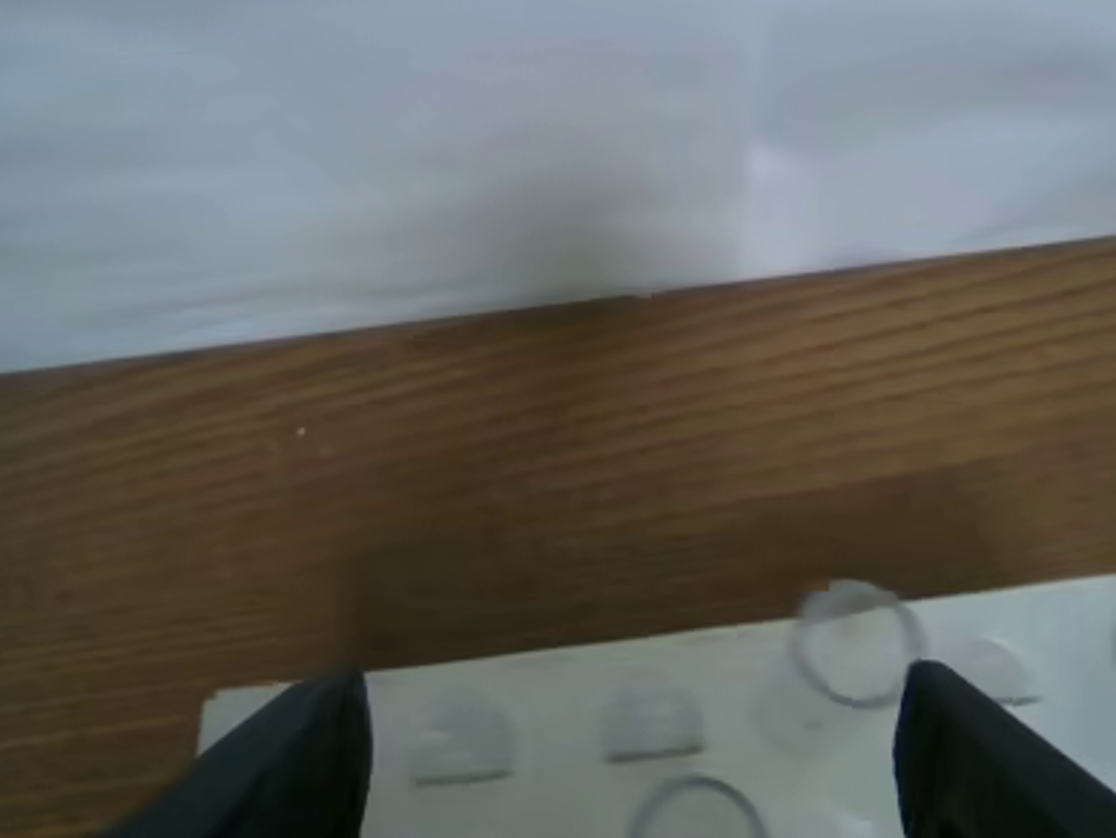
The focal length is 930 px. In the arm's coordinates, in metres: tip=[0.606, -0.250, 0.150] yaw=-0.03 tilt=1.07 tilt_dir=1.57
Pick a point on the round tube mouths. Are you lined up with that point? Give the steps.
Round tube mouths: at (853, 638)
Going straight down, the gripper lands at: (650, 827)
Gap right in the image ≈ 0.035 m
Gap up in the image ≈ 0.031 m
Image right, in the arm's axes = (cos(yaw), sin(yaw)) = (cos(-0.03), sin(-0.03)) = (1.000, -0.030)
Image up, in the arm's axes = (-sin(yaw), cos(yaw)) = (0.030, 1.000)
Move = gap right × image right + gap up × image up = 0.035 × (1.000, -0.030) + 0.031 × (0.030, 1.000) = (0.036, 0.030) m
Goal = tip + move = (0.606, -0.250) + (0.036, 0.030) = (0.642, -0.220) m
Distance to move = √(0.036² + 0.030²) = 0.047 m
Lined up (within 0.02 m)? 0.047 ≥ 0.02, so no
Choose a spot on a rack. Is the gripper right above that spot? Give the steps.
Rack: at (733, 730)
Going straight down, the gripper lands at: (650, 827)
Gap right in the image ≈ 0.014 m
Gap up in the image ≈ 0.015 m
Image right, in the arm's axes = (cos(yaw), sin(yaw)) = (cos(-0.03), sin(-0.03)) = (1.000, -0.030)
Image up, in the arm's axes = (-sin(yaw), cos(yaw)) = (0.030, 1.000)
Move = gap right × image right + gap up × image up = 0.014 × (1.000, -0.030) + 0.015 × (0.030, 1.000) = (0.014, 0.015) m
Goal = tip + move = (0.606, -0.250) + (0.014, 0.015) = (0.620, -0.235) m
Distance to move = √(0.014² + 0.015²) = 0.021 m
Lined up (within 0.02 m)? 0.021 ≥ 0.02, so no
